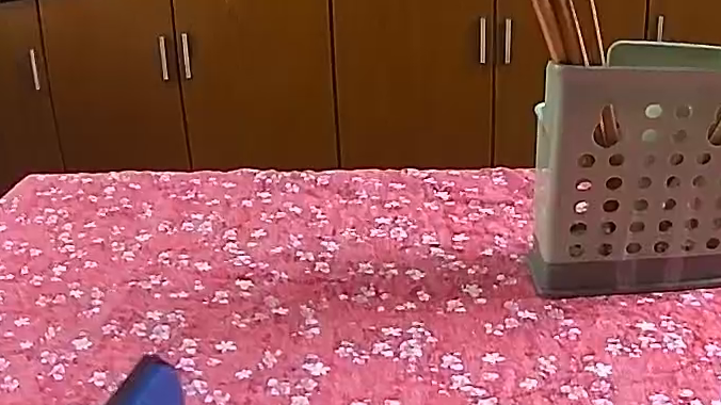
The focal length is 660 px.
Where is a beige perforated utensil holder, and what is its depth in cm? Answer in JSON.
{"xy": [645, 143], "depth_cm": 36.5}
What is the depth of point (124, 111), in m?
1.531
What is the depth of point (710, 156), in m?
0.372
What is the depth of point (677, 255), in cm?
40.0
